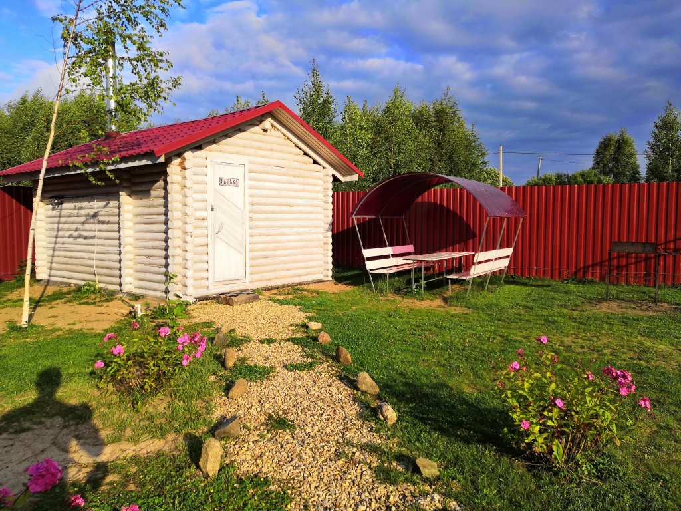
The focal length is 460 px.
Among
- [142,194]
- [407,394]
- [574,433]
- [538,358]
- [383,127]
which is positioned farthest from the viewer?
[383,127]

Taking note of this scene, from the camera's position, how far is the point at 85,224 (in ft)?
35.6

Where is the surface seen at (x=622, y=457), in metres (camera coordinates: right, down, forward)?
(2.17, 1.55, 3.55)

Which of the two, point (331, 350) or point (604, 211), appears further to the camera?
point (604, 211)

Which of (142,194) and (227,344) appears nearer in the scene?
(227,344)

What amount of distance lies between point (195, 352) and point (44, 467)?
10.1 feet

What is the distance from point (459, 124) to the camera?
4103 cm

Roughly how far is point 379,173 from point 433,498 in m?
27.0

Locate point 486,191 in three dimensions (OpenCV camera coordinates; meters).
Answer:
(3.32, -1.45, 10.52)

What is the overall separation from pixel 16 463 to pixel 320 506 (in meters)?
2.41

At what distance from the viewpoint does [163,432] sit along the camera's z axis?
4.01m

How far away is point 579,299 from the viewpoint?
31.7ft

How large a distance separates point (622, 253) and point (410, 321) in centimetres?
673

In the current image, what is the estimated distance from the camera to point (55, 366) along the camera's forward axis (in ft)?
17.8

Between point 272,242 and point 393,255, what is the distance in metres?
4.06

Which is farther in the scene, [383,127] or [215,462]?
[383,127]

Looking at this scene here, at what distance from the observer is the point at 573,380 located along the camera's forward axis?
11.6 ft

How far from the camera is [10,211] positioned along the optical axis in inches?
504

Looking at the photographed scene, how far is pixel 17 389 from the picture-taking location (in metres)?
4.83

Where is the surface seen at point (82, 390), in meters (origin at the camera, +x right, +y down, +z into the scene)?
(-2.67, 1.40, 4.79)

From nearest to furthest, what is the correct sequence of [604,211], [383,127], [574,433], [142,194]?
[574,433]
[142,194]
[604,211]
[383,127]

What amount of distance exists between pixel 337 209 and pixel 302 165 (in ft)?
15.6

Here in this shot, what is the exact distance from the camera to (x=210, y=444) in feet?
11.3
